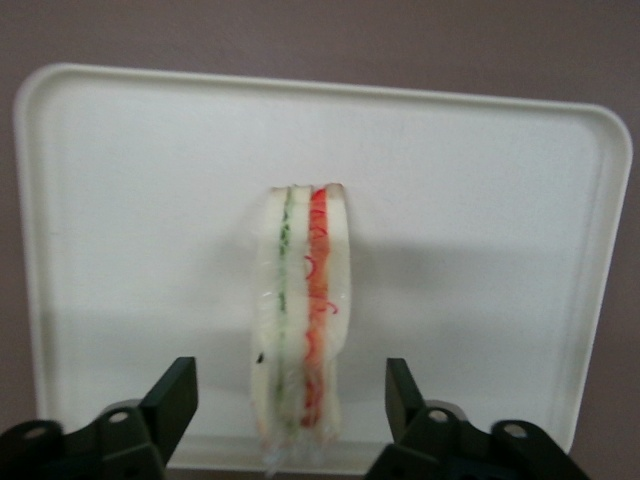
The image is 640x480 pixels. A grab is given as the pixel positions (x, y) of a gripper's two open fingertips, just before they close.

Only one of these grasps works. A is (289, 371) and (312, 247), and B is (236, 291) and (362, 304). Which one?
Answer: B

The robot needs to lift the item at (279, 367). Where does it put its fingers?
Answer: [[234, 309], [366, 313]]

